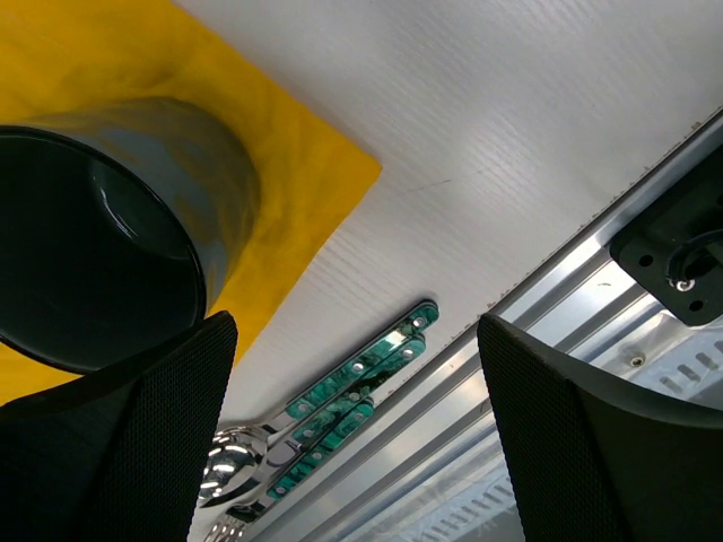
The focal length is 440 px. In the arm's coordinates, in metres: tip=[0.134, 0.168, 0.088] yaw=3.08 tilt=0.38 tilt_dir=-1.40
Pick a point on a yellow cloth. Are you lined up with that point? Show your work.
Yellow cloth: pixel (71, 53)
Spot straight below the gripper: (372, 229)
Gap right in the picture ~ -0.128 m
Gap up in the picture ~ 0.078 m
Picture right, in the arm's axes = (cos(yaw), sin(yaw)) = (cos(3.08), sin(3.08)) = (-0.998, 0.062)
Picture up, in the arm's axes = (-sin(yaw), cos(yaw)) = (-0.062, -0.998)
Move = gap right * picture right + gap up * picture up = -0.128 * (-0.998, 0.062) + 0.078 * (-0.062, -0.998) = (0.123, -0.086) m
Goal = tip + move = (0.134, 0.168) + (0.123, -0.086) = (0.257, 0.082) m
Distance to move = sqrt(0.123**2 + (-0.086)**2) = 0.150 m
Lined up (within 0.02 m)? 0.150 >= 0.02, so no
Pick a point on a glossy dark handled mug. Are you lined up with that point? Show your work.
Glossy dark handled mug: pixel (129, 198)
Spot straight below the gripper: (372, 229)
Gap right in the picture ~ -0.114 m
Gap up in the picture ~ 0.017 m
Picture right, in the arm's axes = (cos(yaw), sin(yaw)) = (cos(3.08), sin(3.08)) = (-0.998, 0.062)
Picture up, in the arm's axes = (-sin(yaw), cos(yaw)) = (-0.062, -0.998)
Move = gap right * picture right + gap up * picture up = -0.114 * (-0.998, 0.062) + 0.017 * (-0.062, -0.998) = (0.113, -0.024) m
Goal = tip + move = (0.134, 0.168) + (0.113, -0.024) = (0.247, 0.144) m
Distance to move = sqrt(0.113**2 + (-0.024)**2) = 0.116 m
Lined up (within 0.02 m)? 0.116 >= 0.02, so no
